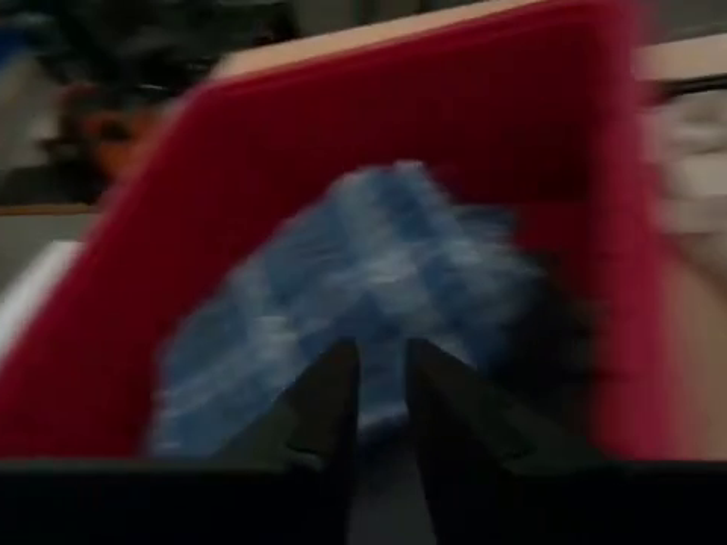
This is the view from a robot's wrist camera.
What's the 3D distance the spot at 552,438 to the spot at 352,64? I need it in centimetres. Digits only. 45.4
How far from the camera would you say the spot at 648,356 is? I need it in centimetres. Digits only. 21.8
For the log: distance between the spot at 161,286 and the spot at 711,84? I need it in centimetres. Digits only. 64.5
distance from the spot at 74,271 to the spot at 118,315? I need it in centimetres. Digits only. 5.0
what is distance of the spot at 161,286 to the camera
I need it in centimetres. Digits only. 44.8
Okay, how far behind the spot at 552,438 does the spot at 74,271 sit? I need it in centimetres. Digits only. 32.6
From where the camera stands, is the spot at 352,64 or the spot at 711,84 closer? spot at 352,64
